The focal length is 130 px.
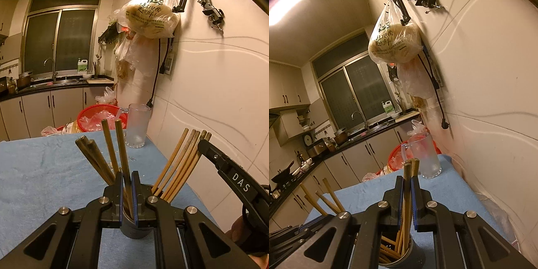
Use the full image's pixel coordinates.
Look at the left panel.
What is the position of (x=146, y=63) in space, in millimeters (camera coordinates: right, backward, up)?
(65, -578, 362)

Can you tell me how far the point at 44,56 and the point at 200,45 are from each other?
1978 millimetres

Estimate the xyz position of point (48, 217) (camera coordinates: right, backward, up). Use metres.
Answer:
(-0.188, -0.188, -0.182)

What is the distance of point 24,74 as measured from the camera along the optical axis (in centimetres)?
106.3

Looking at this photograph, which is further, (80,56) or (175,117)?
(80,56)

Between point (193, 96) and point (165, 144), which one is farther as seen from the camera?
point (165, 144)

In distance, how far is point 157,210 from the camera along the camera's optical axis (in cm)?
6.8

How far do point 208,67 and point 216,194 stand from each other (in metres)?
0.444

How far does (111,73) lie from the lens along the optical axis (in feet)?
4.568

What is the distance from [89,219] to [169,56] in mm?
633

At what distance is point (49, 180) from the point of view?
27.7cm

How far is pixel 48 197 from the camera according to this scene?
0.233m

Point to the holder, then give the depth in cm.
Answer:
[135, 230], 17.1 cm

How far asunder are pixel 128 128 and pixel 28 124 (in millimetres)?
1394

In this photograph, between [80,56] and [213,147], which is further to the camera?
[80,56]

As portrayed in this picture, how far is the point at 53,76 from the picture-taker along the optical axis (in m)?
1.330

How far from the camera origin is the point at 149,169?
0.392m

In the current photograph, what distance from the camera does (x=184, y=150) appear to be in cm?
19.2
